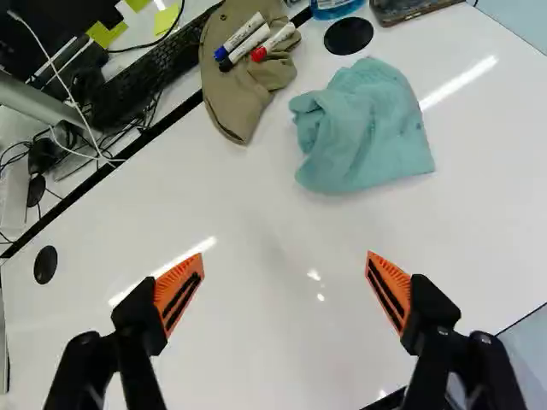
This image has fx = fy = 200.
From the lens, the spot at pixel x=355, y=142 is about 28.7 cm away.
A string stretched from the tan cap near x=231, y=106 to the towel near x=364, y=131 would measure 25.4 cm.
For the towel near x=364, y=131 versus the tan cap near x=231, y=106, closer to the camera is the towel.
The camera is separated from the spot at pixel x=432, y=99 by 31.8 cm.
The segment joining the spot at pixel x=115, y=108 and the spot at pixel x=355, y=20 has a length of 54.4 cm.
Measured from the camera, the farther of the spot at pixel x=355, y=20 and the spot at pixel x=432, y=129 is the spot at pixel x=355, y=20.
The estimated depth of the spot at pixel x=115, y=108 from the camera is 46.2 cm.
Relative to the camera, the spot at pixel x=154, y=200 sits at a depth of 42.3 cm.
